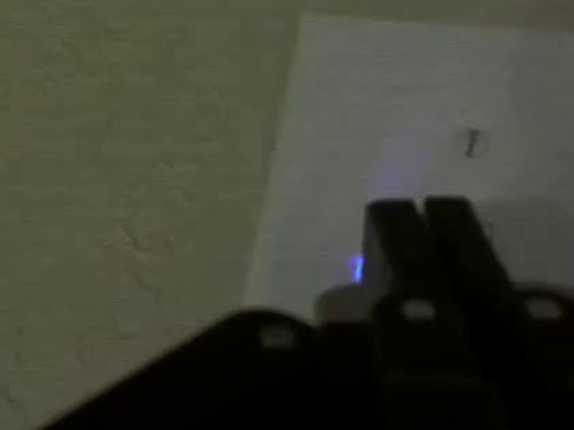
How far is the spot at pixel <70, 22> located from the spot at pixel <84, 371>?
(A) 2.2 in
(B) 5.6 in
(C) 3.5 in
C
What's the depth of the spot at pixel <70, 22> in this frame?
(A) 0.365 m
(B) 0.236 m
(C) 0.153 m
B
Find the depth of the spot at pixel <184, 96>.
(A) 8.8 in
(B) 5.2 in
A
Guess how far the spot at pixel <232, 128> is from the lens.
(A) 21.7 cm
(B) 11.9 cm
A
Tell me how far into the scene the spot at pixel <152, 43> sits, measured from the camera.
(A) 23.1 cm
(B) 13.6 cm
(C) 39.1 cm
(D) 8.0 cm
A
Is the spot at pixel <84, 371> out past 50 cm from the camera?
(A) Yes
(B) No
B
